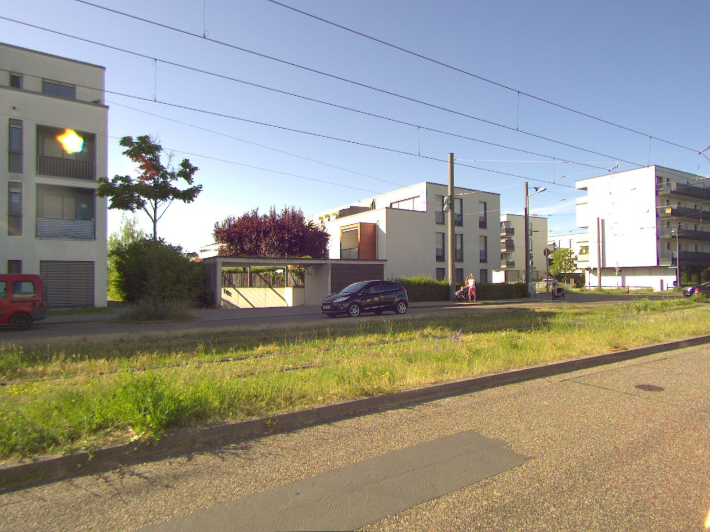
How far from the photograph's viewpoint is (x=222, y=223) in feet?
118

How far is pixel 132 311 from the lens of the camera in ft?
51.8

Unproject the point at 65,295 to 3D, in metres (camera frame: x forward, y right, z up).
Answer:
(20.39, -14.05, -1.34)

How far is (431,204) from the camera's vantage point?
3587cm

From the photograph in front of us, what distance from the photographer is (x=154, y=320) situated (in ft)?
45.5

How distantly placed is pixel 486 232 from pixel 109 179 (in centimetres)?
3224

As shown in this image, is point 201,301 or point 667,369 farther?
point 201,301

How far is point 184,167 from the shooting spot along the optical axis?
16042mm

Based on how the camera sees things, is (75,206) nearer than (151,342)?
No

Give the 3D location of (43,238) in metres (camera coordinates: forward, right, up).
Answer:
(19.82, -14.70, 1.26)

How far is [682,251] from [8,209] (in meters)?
80.1

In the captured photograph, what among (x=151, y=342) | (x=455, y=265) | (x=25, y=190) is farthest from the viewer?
(x=455, y=265)

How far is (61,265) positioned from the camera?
20331 millimetres

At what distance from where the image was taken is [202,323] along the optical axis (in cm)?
1221

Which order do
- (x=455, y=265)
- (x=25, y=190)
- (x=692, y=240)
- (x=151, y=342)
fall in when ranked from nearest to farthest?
(x=151, y=342), (x=25, y=190), (x=455, y=265), (x=692, y=240)

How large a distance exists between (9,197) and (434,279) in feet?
80.2

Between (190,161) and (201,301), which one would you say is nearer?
(190,161)

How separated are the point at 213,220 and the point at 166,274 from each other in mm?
15156

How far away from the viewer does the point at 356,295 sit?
17.2m

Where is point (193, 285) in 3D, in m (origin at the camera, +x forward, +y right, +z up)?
(22.17, -8.37, -0.97)

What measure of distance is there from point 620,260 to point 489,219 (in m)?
36.3

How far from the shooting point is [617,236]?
6578cm

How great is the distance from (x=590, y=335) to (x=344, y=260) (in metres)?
18.3
